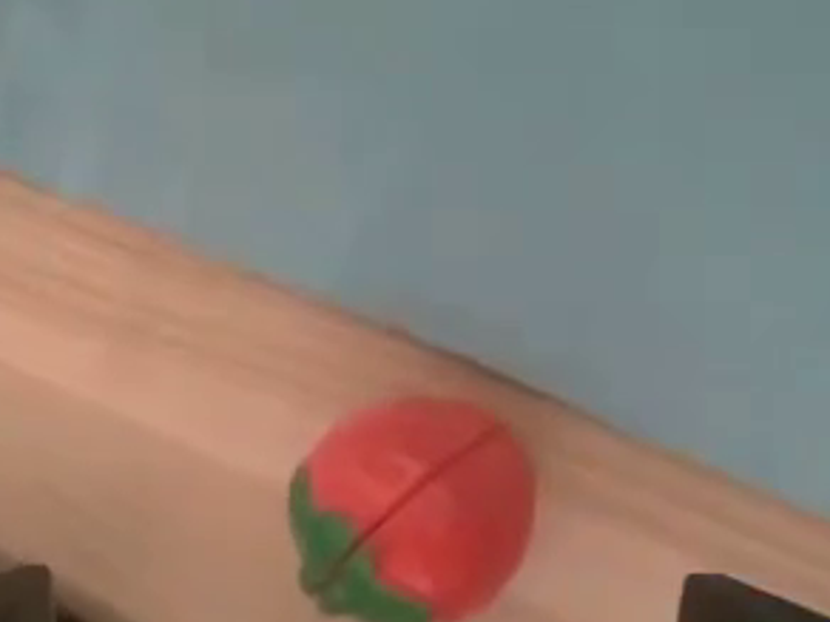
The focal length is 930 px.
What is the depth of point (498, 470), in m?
0.168
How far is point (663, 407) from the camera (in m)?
0.177
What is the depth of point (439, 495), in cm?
15.6
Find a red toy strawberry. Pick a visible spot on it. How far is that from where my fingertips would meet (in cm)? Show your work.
Where the fingertips would meet: at (385, 601), depth: about 10.9 cm
Red toy strawberry: at (416, 515), depth: about 15.4 cm
Ahead = object depth - fingertip depth = 15.4 - 10.9 = 4.5 cm
Right of the fingertips: about 1.0 cm
Down from the fingertips: about -0.7 cm
Distance = sqrt(ahead^2 + right^2 + down^2) = sqrt(4.5^2 + 1.0^2 + (-0.7)^2) = 4.7 cm
